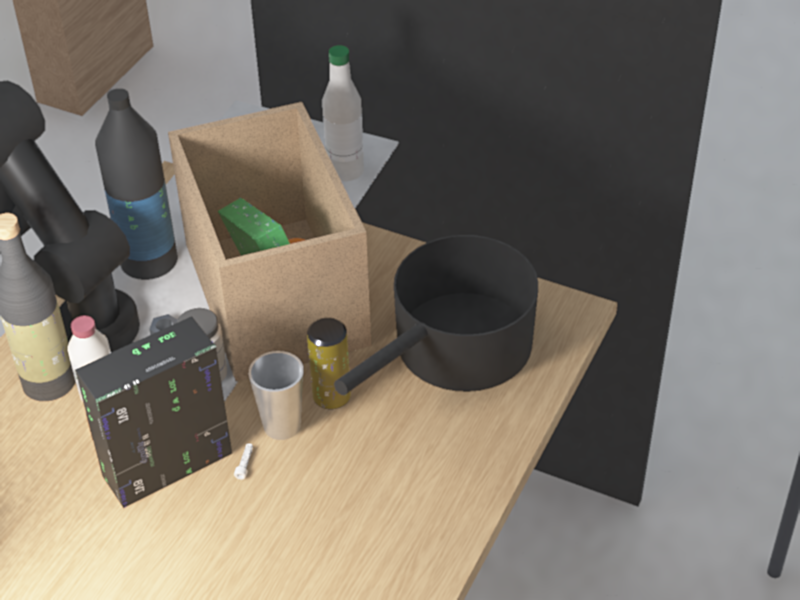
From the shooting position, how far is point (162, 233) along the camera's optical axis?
2.156 metres

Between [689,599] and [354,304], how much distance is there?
3.767 feet

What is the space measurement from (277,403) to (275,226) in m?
0.254

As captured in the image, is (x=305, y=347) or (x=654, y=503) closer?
(x=305, y=347)

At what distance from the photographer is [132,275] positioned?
2.200m

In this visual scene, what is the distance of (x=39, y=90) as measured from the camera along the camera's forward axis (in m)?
3.914

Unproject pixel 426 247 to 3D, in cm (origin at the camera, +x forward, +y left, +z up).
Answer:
(208.4, -3.8, 7.5)

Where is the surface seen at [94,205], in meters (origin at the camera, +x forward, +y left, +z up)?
(3.655, 0.761, 0.235)

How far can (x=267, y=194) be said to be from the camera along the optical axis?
7.300ft

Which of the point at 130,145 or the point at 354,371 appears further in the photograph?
the point at 130,145

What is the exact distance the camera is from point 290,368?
76.92 inches

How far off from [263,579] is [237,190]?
0.640 metres

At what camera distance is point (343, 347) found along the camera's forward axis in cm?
194.0

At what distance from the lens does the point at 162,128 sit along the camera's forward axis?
3.869 metres

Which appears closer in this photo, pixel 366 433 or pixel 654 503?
pixel 366 433

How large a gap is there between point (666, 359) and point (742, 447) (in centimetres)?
28.3

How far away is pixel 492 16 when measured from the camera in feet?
7.616
